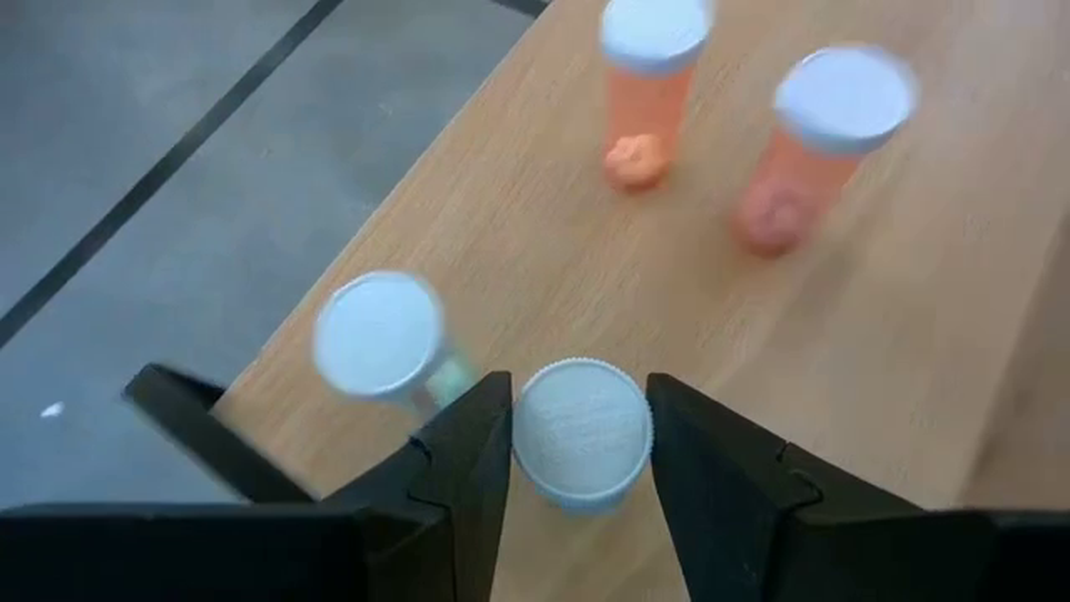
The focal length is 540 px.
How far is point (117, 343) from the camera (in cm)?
77.2
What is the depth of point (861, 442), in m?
0.150
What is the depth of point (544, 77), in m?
0.204
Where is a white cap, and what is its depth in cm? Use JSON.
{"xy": [845, 102], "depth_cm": 11.9}
